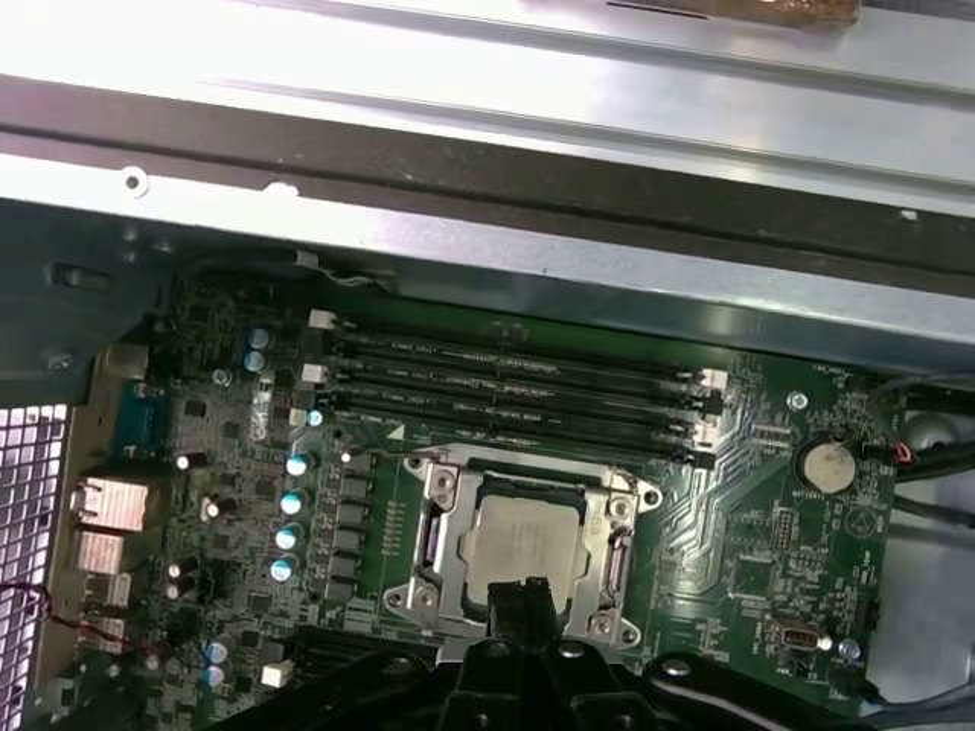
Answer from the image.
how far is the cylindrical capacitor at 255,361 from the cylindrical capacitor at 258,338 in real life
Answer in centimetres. 0.9
